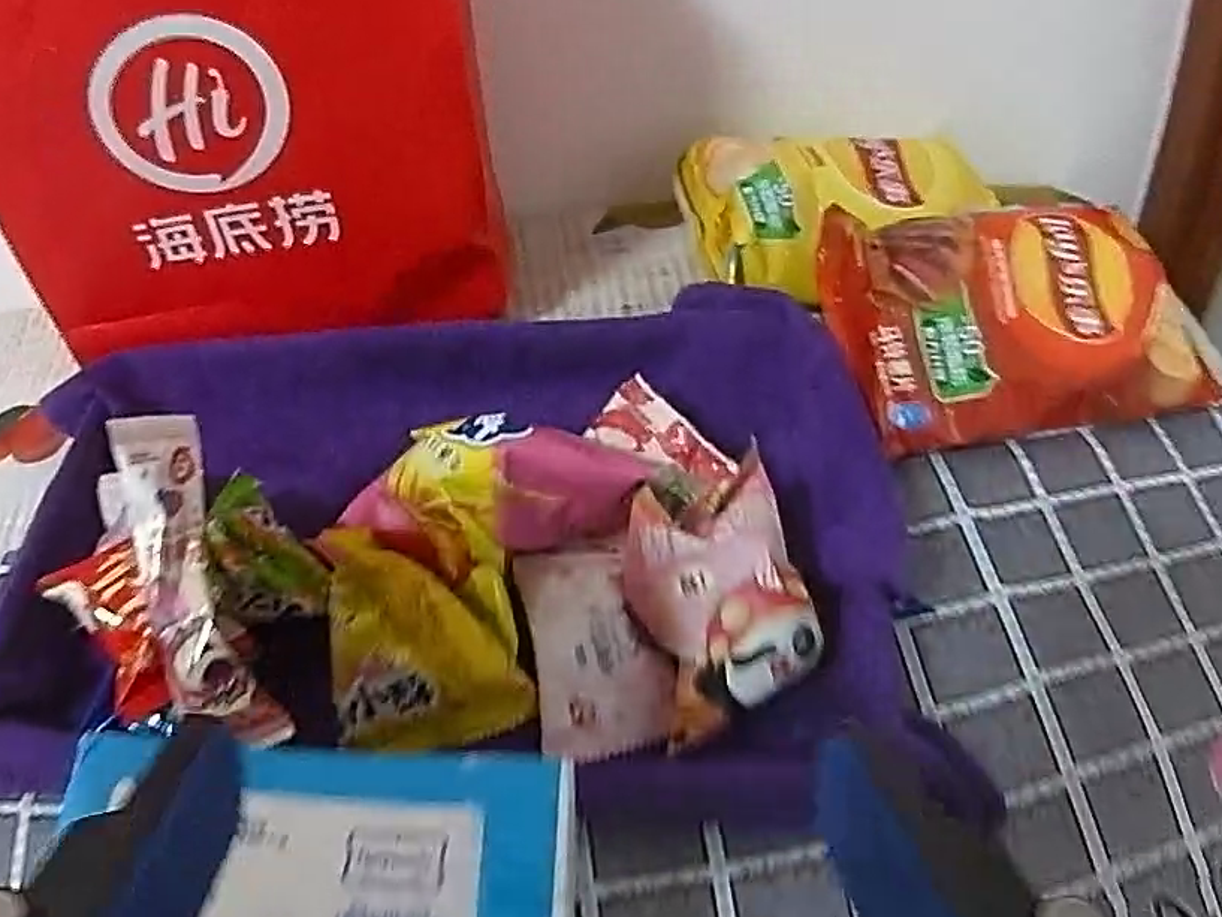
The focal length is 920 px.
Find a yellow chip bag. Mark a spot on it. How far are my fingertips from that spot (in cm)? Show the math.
Where the fingertips would meet: at (539, 741), depth ≈ 12.9 cm
Yellow chip bag: at (425, 675), depth ≈ 28.8 cm
Ahead = object depth - fingertip depth = 28.8 - 12.9 = 15.9 cm
Right of the fingertips ≈ -3.5 cm
Down from the fingertips ≈ 2.3 cm
Straight-line distance = √(ahead² + right² + down²) = √(15.9² + (-3.5)² + 2.3²) = 16.4 cm
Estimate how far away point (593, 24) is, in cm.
44.2
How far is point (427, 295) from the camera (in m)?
0.417
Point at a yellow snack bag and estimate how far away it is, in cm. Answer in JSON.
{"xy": [750, 196], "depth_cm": 41.8}
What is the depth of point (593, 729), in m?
0.299
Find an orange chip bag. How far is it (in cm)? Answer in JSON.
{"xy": [1023, 317], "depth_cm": 35.4}
